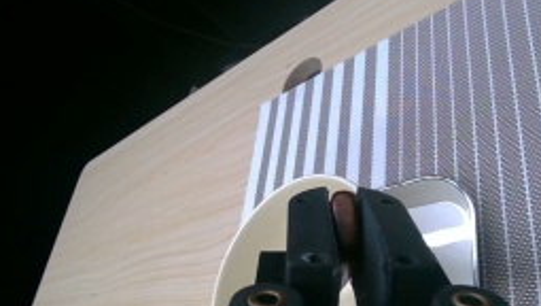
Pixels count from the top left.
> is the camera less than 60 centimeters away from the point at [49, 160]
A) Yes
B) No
B
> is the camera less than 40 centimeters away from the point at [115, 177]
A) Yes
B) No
B
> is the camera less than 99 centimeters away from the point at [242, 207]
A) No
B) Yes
B
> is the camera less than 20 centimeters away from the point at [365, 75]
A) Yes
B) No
B
